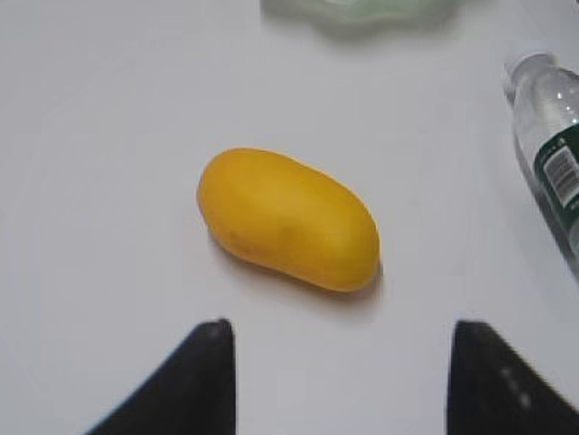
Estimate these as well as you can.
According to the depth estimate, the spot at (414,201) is 17.8 in from the camera.
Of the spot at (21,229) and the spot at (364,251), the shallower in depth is the spot at (364,251).
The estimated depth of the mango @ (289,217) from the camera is 15.4 in.
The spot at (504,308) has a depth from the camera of 15.8 in.
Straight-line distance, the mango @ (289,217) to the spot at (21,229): 7.0 in.
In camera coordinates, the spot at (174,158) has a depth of 19.2 in.
